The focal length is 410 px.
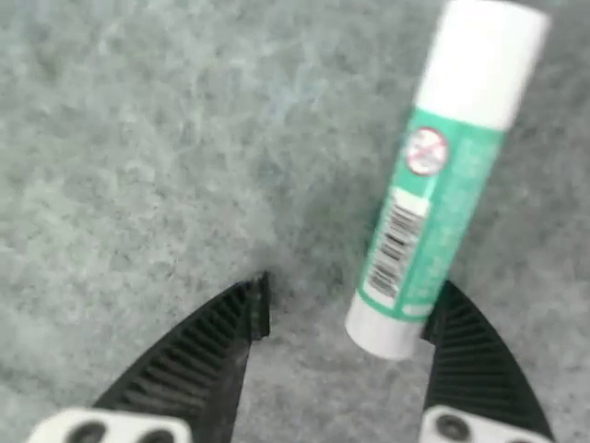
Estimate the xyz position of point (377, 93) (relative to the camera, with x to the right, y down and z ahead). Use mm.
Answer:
(18, -32, 103)

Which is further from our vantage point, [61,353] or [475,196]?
[61,353]

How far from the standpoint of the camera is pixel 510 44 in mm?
82

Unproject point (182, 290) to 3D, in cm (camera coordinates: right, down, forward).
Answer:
(-3.5, 2.0, 12.1)

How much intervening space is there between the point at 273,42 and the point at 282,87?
0.033 feet

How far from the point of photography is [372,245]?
0.11 meters

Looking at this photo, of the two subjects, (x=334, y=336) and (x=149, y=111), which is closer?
(x=149, y=111)

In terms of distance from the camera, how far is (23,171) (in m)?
0.11

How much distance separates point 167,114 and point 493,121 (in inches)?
2.97

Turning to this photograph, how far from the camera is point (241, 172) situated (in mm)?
109

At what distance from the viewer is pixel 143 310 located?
123 millimetres

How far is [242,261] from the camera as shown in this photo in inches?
4.65

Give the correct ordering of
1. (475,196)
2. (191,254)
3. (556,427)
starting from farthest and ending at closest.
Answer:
(556,427) → (191,254) → (475,196)

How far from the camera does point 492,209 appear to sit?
11.4 centimetres

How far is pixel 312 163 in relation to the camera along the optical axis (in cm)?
10.8

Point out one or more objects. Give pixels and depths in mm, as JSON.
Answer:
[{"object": "glue stick", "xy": [447, 166], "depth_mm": 91}]

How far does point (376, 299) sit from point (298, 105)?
0.173ft
